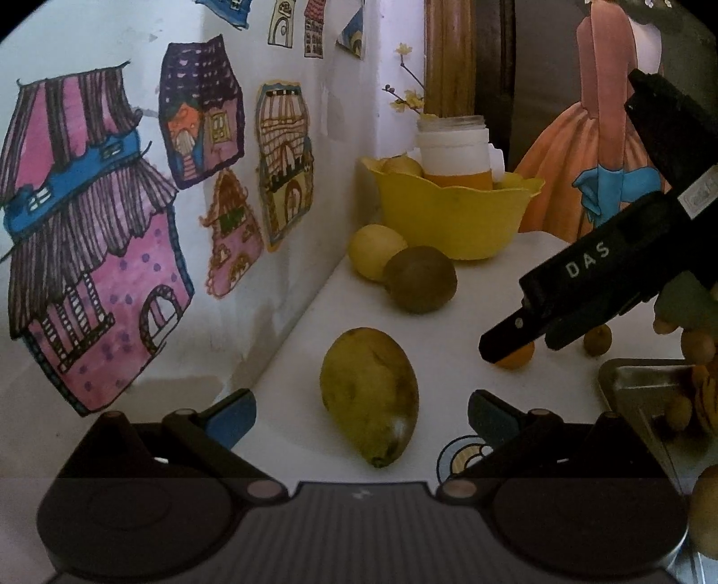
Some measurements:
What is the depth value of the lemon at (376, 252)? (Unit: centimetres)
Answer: 29.6cm.
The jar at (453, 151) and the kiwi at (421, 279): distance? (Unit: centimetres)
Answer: 15.3cm.
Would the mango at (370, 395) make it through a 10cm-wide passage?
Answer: Yes.
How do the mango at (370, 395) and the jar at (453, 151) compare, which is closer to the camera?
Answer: The mango.
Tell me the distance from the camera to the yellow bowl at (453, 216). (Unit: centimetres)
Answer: 30.3cm.
